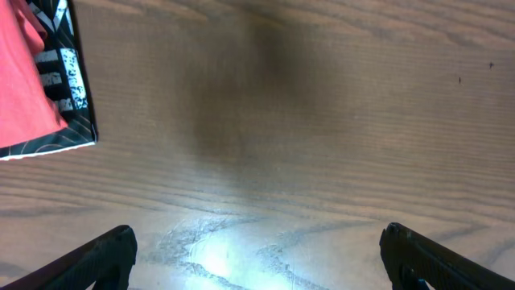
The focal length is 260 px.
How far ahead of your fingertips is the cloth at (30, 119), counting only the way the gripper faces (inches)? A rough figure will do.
It's 4 in.
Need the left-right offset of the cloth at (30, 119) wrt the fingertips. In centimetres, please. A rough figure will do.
Looks like 17 cm to the left.
